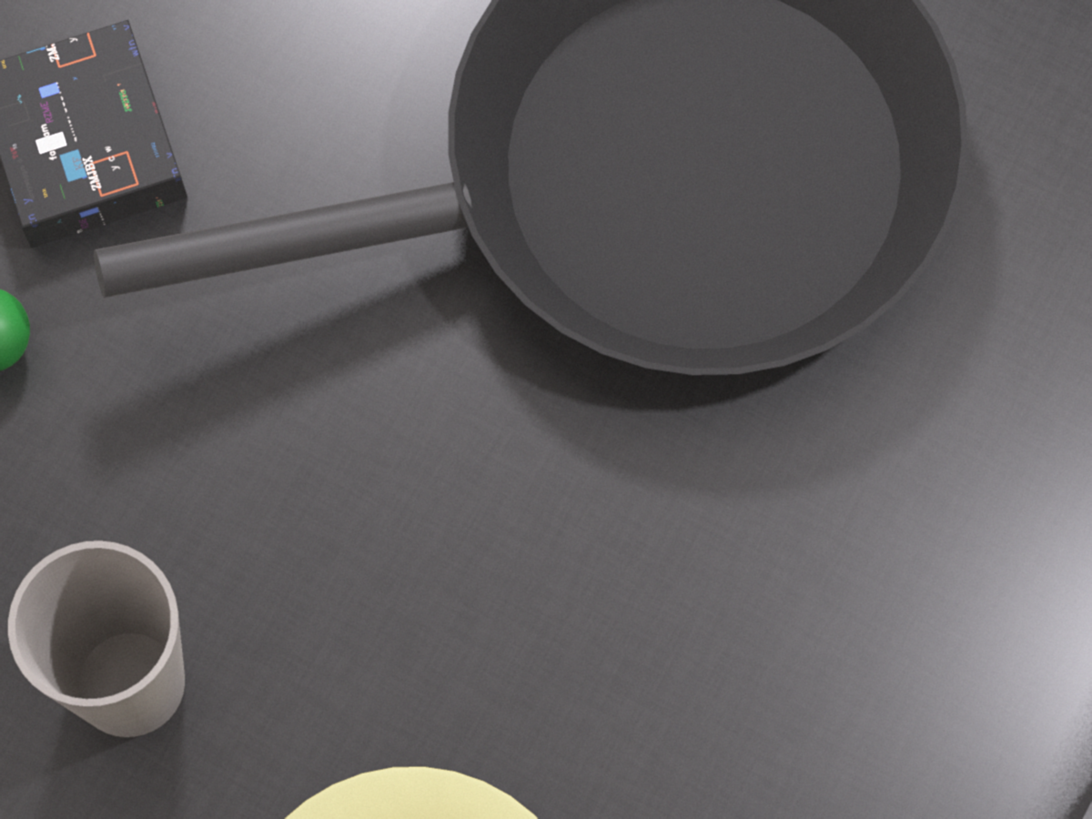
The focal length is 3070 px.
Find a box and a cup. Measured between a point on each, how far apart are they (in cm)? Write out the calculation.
Box: pixel (83, 136), depth ≈ 143.7 cm
Cup: pixel (101, 636), depth ≈ 137.8 cm
Offset across the image ≈ 23.1 cm
Depth offset = 143.7 - 137.8 = 5.9 cm
Straight-line distance = √(offset across the image² + depth offset²) = √(23.1² + 5.9²) = 23.8 cm
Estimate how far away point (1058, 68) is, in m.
1.472
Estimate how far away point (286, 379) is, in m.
1.427
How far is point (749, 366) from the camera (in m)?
1.378
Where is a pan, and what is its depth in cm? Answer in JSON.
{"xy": [665, 176], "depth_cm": 145.2}
